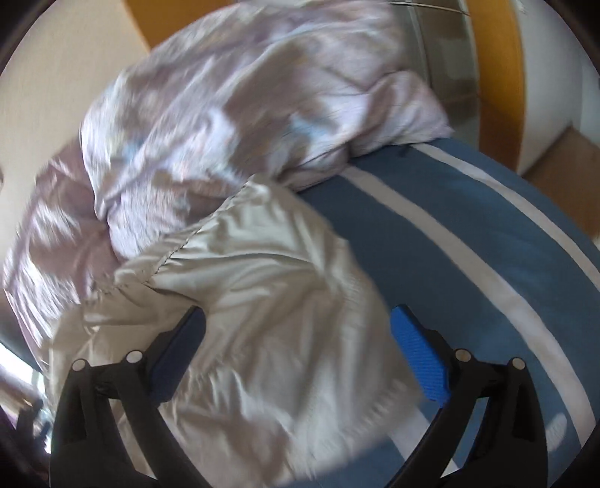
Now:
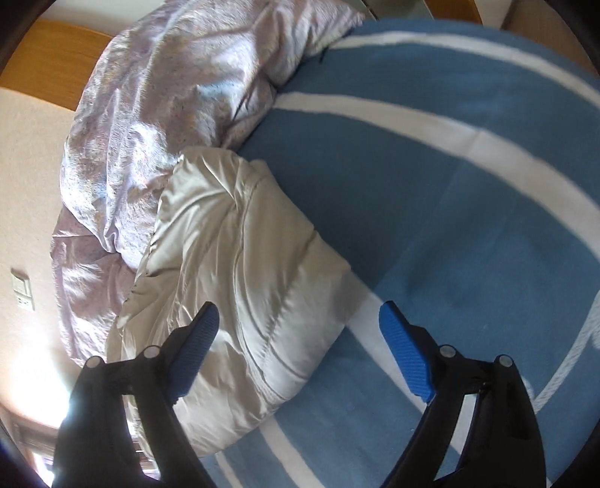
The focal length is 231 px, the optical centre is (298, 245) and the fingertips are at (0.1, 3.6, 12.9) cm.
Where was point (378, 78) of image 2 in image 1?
[454, 208]
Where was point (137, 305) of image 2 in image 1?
[126, 314]
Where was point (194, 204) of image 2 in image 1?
[266, 257]
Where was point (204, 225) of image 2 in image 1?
[281, 288]
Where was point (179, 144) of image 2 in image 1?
[243, 161]
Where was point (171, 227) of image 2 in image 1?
[217, 261]
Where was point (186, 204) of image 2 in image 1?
[254, 250]
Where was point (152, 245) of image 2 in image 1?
[173, 259]
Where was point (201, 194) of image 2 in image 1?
[280, 252]
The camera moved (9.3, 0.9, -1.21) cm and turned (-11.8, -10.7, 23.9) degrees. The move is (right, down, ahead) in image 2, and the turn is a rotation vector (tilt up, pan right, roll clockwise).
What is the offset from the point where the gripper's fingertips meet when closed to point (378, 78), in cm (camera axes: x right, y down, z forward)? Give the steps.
In image 1: (454, 208)
Lens distortion: too large to triangulate
Depth ≈ 17.2 cm
Right of the camera ≈ 7.8 cm
Down from the camera ≈ -16.3 cm
From the fingertips = (right, down, depth) − fingertips = (7.8, -16.3, 17.2) − (0.1, 3.6, 12.9) = (7.7, -19.9, 4.3) cm
Between the fingers? no
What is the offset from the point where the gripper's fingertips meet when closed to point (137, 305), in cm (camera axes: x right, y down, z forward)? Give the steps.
In image 1: (126, 314)
Lens distortion: too large to triangulate
Depth ≈ 21.3 cm
Right of the camera ≈ -18.7 cm
Down from the camera ≈ 7.0 cm
From the fingertips = (right, down, depth) − fingertips = (-18.7, 7.0, 21.3) − (0.1, 3.6, 12.9) = (-18.8, 3.4, 8.4) cm
Between the fingers? no
